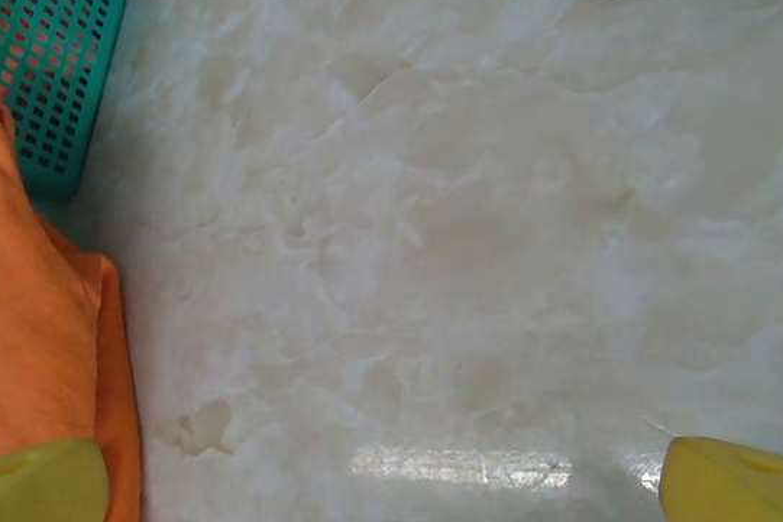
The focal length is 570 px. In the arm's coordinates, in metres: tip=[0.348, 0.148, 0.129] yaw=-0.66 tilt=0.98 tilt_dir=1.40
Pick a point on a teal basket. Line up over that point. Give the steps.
Teal basket: at (41, 25)
Spot straight below the gripper: (588, 469)
Offset right in the image ≈ -0.314 m
Offset up in the image ≈ 0.290 m
Image right, in the arm's axes = (cos(yaw), sin(yaw)) = (cos(-0.66), sin(-0.66)) = (0.790, -0.613)
Image up, in the arm's axes = (-sin(yaw), cos(yaw)) = (0.613, 0.790)
Move = offset right * image right + offset up * image up = -0.314 * (0.790, -0.613) + 0.290 * (0.613, 0.790) = (-0.070, 0.422) m
New position = tip + move = (0.348, 0.148) + (-0.070, 0.422) = (0.278, 0.570) m
Length of the move = sqrt((-0.070)^2 + 0.422^2) = 0.428 m
Lined up to begin with (within 0.02 m)? 0.428 >= 0.02, so no
